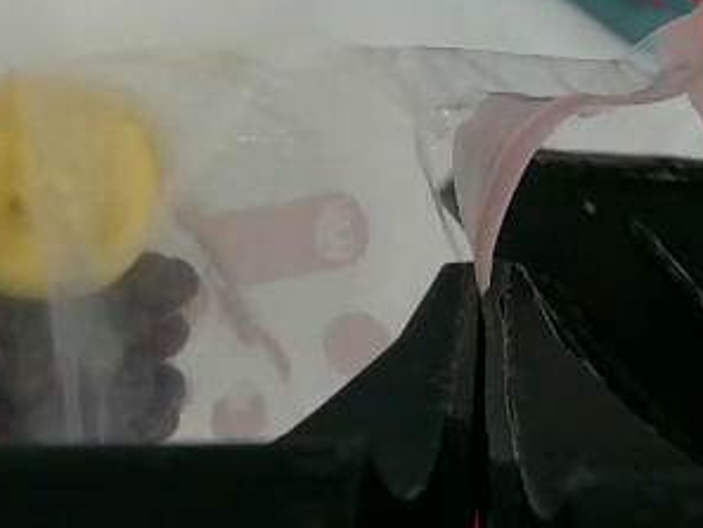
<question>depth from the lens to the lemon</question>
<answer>About 31 cm.</answer>
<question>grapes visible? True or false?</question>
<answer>True.</answer>
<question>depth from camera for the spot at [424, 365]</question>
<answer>About 10 cm.</answer>
